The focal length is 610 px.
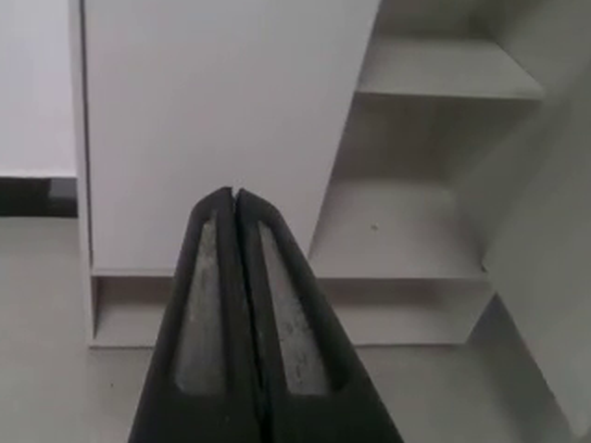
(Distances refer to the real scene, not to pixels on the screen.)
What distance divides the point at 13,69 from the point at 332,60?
1.533ft

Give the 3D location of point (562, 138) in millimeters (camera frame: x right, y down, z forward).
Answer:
(281, -90, 705)

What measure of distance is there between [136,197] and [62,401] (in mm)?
287

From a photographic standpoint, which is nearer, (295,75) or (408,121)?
(295,75)

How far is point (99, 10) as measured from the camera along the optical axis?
494 millimetres

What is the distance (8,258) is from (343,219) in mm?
495

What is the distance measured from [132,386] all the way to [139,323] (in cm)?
9.5

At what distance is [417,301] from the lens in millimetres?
953

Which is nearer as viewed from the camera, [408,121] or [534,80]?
[534,80]

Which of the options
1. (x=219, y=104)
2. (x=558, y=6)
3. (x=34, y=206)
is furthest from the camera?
(x=34, y=206)

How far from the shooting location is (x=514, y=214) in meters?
0.787

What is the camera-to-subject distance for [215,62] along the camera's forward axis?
1.816 feet

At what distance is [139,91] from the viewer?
21.68 inches

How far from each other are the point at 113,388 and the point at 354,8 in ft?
1.724

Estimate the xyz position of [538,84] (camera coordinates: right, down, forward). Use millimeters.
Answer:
(272, -157, 746)

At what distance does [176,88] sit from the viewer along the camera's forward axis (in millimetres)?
558

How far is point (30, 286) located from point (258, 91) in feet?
1.526

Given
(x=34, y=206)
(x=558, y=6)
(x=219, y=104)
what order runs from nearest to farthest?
(x=219, y=104) < (x=558, y=6) < (x=34, y=206)

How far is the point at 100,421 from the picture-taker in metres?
0.695

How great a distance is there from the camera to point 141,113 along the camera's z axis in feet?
1.853

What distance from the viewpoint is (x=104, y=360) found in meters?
0.759

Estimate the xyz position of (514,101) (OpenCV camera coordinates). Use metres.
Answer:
(0.260, -0.147, 0.791)

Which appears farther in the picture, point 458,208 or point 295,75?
point 458,208
